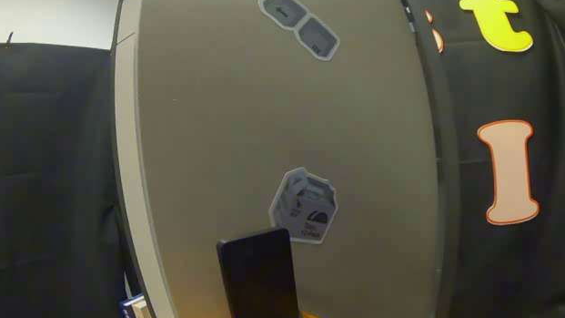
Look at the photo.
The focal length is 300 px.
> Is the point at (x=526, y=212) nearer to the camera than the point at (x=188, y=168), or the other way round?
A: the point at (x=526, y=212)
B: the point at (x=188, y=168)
B
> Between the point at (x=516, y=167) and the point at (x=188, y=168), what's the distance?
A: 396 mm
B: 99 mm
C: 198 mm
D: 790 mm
D
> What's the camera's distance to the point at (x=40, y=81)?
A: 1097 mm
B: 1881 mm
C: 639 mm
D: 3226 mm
C
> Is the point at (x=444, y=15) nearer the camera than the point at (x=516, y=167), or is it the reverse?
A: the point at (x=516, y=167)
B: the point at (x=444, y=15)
A
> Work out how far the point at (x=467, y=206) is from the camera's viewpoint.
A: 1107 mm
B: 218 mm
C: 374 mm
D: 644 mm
D
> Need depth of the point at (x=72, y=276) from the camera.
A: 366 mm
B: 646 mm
B
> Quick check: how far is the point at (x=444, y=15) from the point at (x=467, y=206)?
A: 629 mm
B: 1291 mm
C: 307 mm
A
